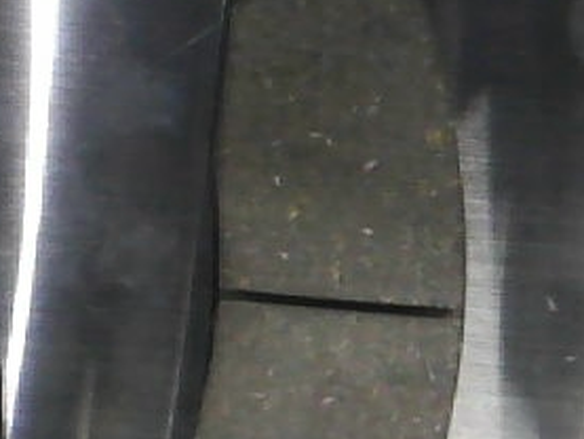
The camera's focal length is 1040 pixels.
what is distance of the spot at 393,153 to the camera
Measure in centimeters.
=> 14.3
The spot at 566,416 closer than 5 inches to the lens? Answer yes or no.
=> no
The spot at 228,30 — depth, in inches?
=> 5.7
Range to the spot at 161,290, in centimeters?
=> 16.0
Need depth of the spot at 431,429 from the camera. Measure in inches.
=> 5.7
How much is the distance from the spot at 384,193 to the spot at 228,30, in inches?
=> 1.2
